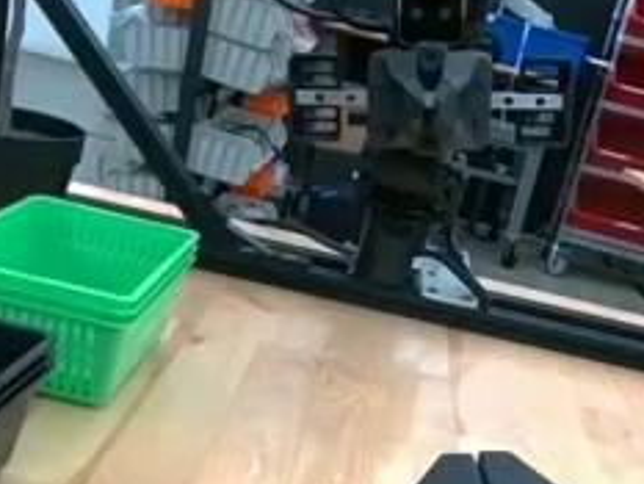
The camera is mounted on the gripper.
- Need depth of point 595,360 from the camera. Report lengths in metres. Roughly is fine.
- Approximately 0.74 m
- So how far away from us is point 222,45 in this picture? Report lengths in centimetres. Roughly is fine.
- Approximately 264 cm
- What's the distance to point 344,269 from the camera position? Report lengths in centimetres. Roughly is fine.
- Approximately 78 cm
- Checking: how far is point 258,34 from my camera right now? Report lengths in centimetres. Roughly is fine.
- Approximately 263 cm
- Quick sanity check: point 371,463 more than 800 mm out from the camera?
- No
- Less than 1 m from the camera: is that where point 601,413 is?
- Yes
